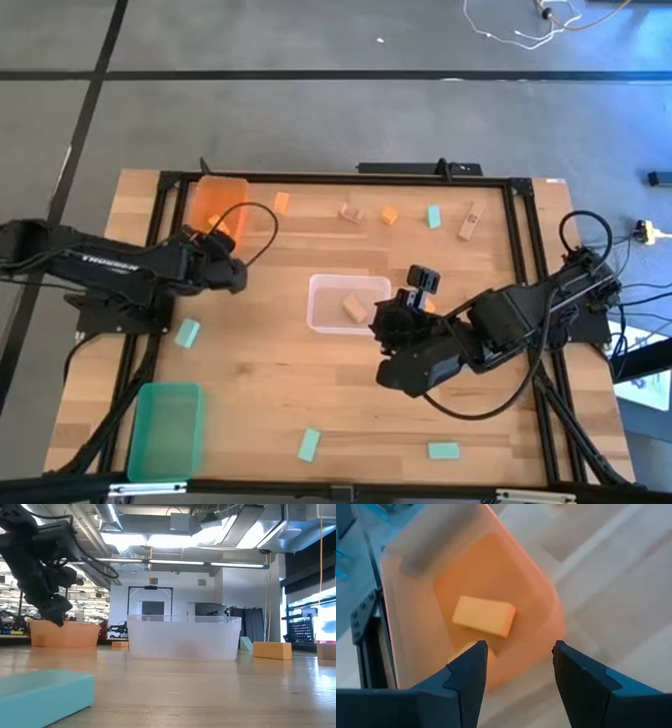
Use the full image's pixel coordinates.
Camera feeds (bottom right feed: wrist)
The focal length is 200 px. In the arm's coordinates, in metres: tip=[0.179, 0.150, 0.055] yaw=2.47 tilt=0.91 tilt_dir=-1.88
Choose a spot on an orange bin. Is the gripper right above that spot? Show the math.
Orange bin: at (485, 585)
Going straight down, the gripper lands at: (546, 676)
Gap right in the image: about -0.057 m
Gap up in the image: about 0.105 m
Image right, in the arm's axes = (cos(yaw), sin(yaw)) = (cos(2.47), sin(2.47)) = (-0.783, 0.622)
Image up, in the arm's axes = (-sin(yaw), cos(yaw)) = (-0.622, -0.783)
Move = gap right * image right + gap up * image up = -0.057 * (-0.783, 0.622) + 0.105 * (-0.622, -0.783) = (-0.021, -0.118) m
New position = tip + move = (0.179, 0.150) + (-0.021, -0.118) = (0.158, 0.032) m
Distance to move = sqrt((-0.021)^2 + (-0.118)^2) = 0.120 m
Lined up (within 0.02 m)? 0.120 >= 0.02, so no
